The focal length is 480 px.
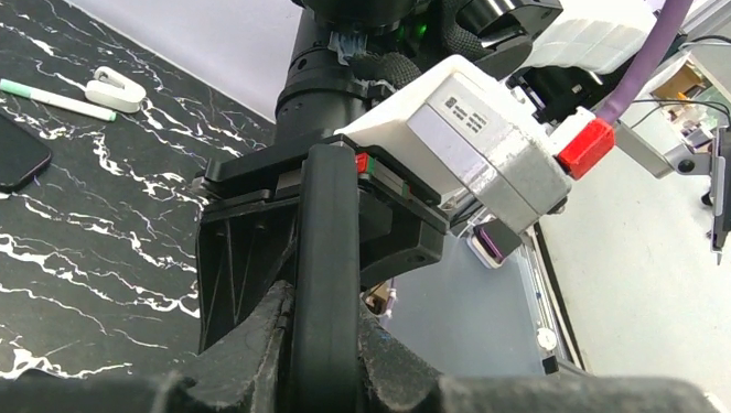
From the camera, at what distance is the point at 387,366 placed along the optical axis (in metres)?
0.081

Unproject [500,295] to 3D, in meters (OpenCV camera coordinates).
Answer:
(0.251, 0.169, 0.914)

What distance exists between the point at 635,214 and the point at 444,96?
9.732 feet

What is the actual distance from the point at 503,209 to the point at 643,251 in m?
2.794

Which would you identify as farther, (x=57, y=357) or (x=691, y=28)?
(x=691, y=28)

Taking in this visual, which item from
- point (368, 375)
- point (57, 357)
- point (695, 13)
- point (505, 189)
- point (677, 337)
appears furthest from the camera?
point (677, 337)

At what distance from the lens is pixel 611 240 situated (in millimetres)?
2764

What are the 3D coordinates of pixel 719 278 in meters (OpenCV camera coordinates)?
(1.547, 0.318, 2.198)

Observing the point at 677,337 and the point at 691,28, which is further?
the point at 677,337

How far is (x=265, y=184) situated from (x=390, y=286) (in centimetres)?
53.8

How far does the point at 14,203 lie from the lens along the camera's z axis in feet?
1.440

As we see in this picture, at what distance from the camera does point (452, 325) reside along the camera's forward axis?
0.766 m

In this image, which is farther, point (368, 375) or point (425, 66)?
point (425, 66)

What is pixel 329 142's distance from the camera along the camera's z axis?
7.05 inches

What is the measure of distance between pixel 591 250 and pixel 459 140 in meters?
2.979

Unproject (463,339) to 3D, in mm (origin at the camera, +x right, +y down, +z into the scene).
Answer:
(155, 212, 762)

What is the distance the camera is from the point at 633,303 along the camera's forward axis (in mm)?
2443

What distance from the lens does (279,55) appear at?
0.753 metres

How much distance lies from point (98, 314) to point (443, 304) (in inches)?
20.65

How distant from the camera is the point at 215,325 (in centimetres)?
21.3

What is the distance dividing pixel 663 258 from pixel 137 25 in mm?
2575

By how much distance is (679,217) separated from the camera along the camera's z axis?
2.527 meters

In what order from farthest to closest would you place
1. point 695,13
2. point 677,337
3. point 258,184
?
point 677,337 → point 695,13 → point 258,184
